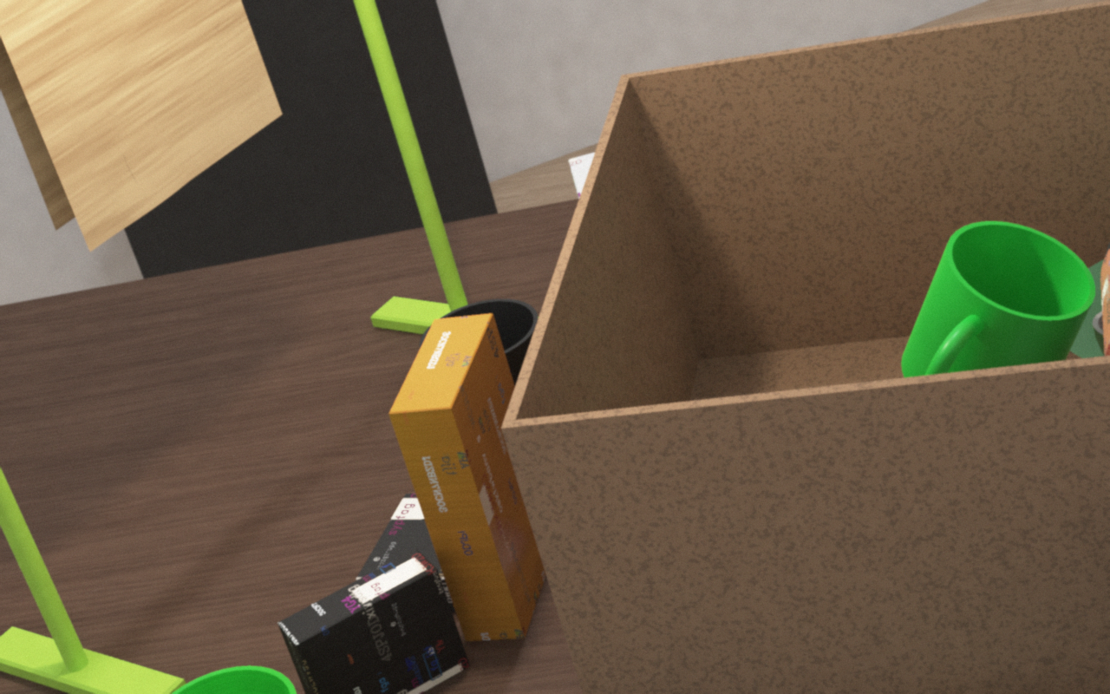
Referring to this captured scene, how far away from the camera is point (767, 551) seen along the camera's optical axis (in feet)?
3.416

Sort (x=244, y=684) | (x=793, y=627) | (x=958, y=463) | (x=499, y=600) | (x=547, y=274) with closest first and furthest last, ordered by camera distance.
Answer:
(x=958, y=463) < (x=793, y=627) < (x=244, y=684) < (x=499, y=600) < (x=547, y=274)

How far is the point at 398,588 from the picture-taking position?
1192 mm

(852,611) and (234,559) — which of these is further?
(234,559)

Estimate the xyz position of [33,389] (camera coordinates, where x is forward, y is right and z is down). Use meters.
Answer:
(1.671, -0.413, 0.034)

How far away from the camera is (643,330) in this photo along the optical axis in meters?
1.311

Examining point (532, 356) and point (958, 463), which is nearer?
point (958, 463)

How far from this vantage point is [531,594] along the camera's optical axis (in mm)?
1263

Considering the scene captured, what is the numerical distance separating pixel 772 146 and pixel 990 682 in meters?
0.430

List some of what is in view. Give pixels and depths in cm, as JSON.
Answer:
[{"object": "mug", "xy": [1010, 282], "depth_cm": 115.9}]

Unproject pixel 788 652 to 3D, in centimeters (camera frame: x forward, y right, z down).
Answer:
(107.4, 11.9, 15.6)

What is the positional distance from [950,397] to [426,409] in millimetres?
319

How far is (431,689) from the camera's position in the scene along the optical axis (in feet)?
4.025

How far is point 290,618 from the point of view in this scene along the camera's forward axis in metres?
1.192

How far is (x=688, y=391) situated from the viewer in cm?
141.8

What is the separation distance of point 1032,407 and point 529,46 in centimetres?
292.8

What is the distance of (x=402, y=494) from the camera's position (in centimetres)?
141.2

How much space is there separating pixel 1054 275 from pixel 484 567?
1.188 ft
